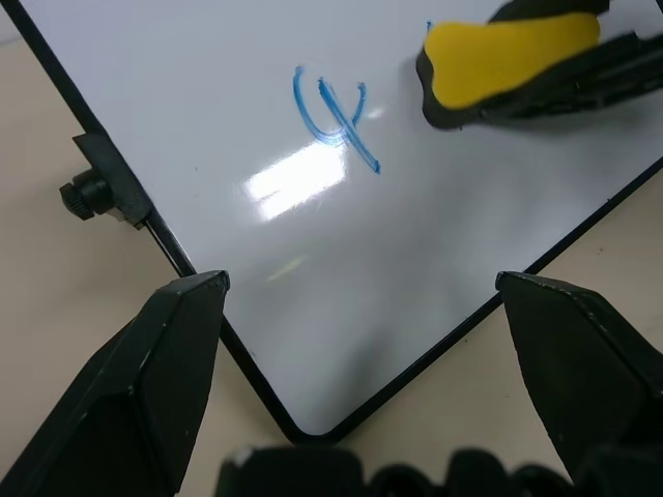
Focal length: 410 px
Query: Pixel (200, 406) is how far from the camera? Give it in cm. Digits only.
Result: 8.5
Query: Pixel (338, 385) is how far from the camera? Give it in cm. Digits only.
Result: 14.2
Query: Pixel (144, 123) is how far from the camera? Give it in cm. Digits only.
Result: 13.3
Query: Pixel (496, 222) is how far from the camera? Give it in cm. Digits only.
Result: 16.7
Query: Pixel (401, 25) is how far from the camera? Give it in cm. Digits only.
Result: 16.7
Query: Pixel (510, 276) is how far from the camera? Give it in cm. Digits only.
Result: 10.4
